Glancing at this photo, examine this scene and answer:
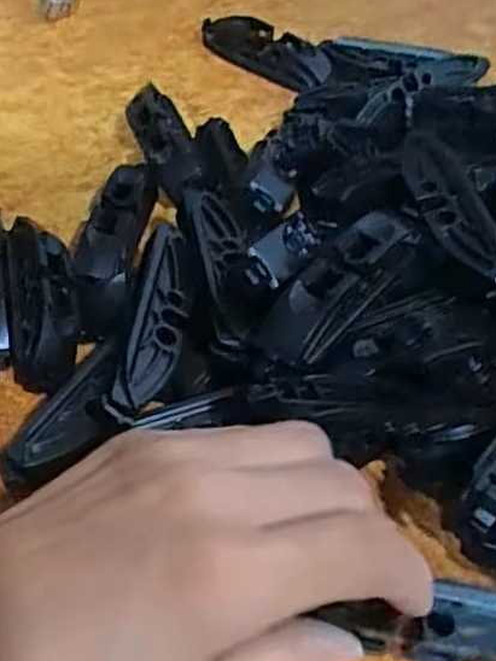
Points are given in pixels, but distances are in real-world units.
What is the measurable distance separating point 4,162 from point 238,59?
136 millimetres

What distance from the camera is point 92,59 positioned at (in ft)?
1.356

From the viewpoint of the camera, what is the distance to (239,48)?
413mm

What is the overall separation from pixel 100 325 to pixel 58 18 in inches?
8.97

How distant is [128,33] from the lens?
429 millimetres

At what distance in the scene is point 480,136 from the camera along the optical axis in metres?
0.324

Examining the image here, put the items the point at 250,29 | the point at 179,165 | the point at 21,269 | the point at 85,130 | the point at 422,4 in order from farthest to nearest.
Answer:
the point at 422,4 > the point at 250,29 > the point at 85,130 > the point at 179,165 > the point at 21,269

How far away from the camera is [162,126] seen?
0.341 metres

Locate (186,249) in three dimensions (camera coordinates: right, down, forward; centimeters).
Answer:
(-2.1, -2.8, 27.6)

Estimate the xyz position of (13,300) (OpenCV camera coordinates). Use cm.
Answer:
(-8.2, -1.0, 27.6)

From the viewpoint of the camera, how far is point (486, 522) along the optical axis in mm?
214

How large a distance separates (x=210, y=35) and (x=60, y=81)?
8.2cm

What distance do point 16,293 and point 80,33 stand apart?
0.208 m

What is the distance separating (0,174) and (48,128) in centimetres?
3.6

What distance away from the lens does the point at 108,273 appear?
0.290m

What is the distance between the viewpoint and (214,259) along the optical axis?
27.4 cm

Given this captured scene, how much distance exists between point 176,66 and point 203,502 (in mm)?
299

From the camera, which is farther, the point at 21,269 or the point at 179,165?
the point at 179,165

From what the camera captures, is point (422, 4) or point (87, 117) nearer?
point (87, 117)

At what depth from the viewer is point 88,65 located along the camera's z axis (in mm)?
409

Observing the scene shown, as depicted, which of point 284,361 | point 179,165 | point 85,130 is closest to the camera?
point 284,361

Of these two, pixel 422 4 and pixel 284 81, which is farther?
pixel 422 4

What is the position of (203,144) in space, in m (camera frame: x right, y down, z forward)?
(-0.019, -0.079, 0.345)
